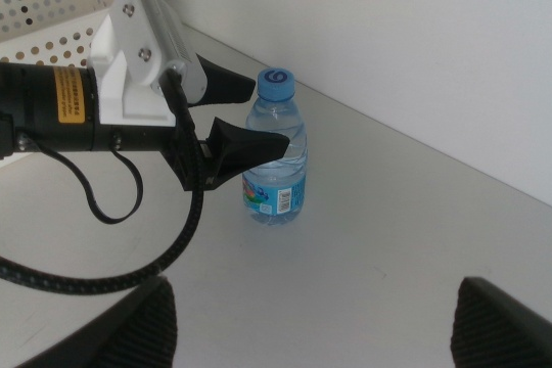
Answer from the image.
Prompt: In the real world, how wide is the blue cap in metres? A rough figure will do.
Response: 0.03

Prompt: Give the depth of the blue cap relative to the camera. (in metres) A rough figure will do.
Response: 0.39

